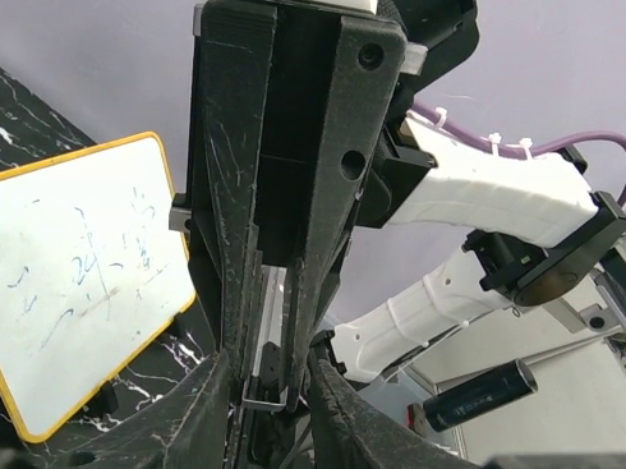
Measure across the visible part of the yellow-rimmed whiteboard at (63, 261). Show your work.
Physical size ≈ 20.8 cm
Opposite edges: (36, 163), (99, 388)
Apparent size = √((99 - 36)² + (388 - 163)²) = 234 px
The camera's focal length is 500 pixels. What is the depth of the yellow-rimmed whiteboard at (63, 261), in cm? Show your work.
Distance = focal length × physical size / apparent size = 500 × 20.8 / 234 = 44.4 cm
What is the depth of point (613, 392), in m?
2.29
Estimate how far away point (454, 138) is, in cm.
34.4
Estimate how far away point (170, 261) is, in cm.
59.2
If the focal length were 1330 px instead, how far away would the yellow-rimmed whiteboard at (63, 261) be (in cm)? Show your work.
Distance = focal length × physical size / apparent size = 1330 × 20.8 / 234 = 118.2 cm
